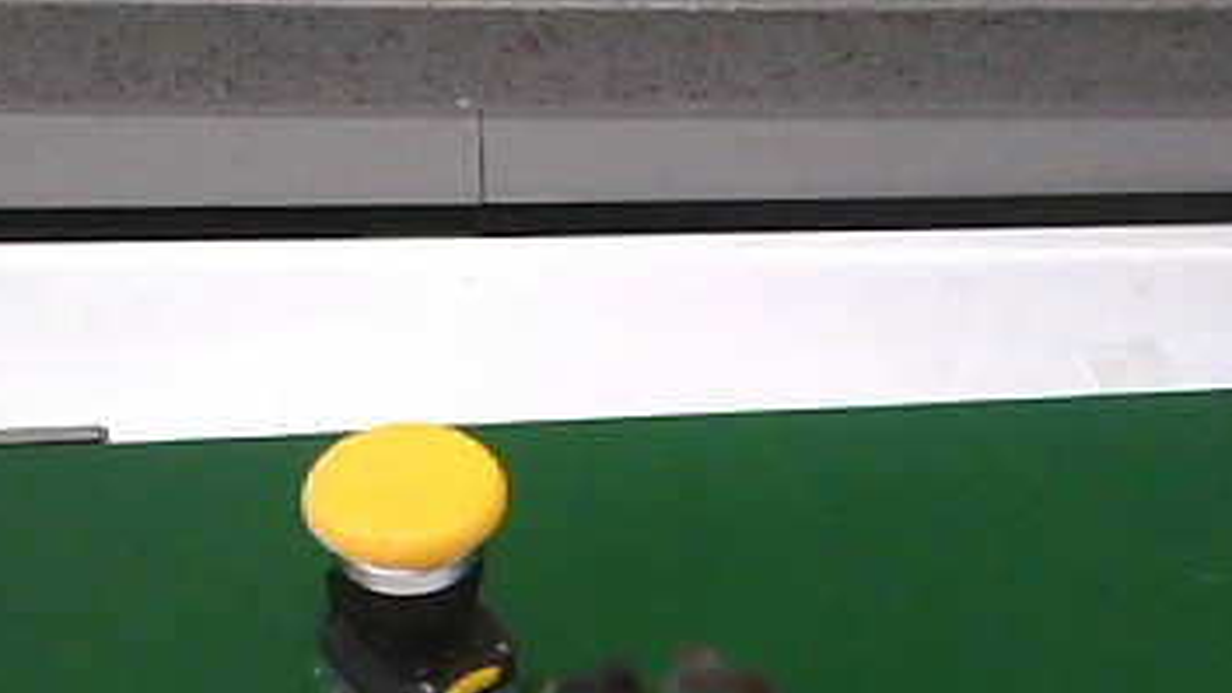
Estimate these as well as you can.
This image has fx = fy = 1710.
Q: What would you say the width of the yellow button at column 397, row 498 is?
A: 3.9 centimetres.
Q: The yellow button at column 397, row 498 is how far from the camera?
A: 32.7 centimetres.
